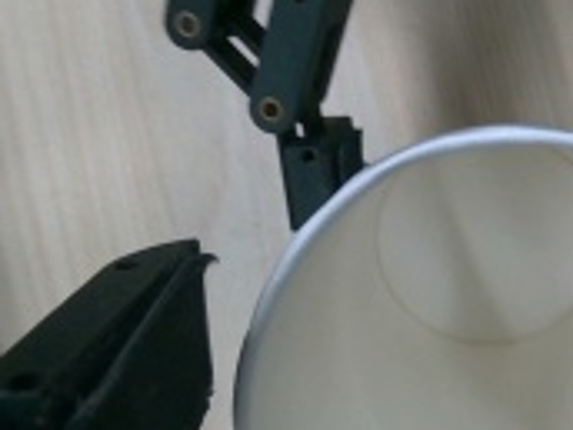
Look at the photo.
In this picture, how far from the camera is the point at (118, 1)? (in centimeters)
25.3 centimeters.

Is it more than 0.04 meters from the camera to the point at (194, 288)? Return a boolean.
True

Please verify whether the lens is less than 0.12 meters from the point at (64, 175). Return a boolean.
False

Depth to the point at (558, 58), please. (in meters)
0.200 meters.

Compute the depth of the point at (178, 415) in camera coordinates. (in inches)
3.4 inches.

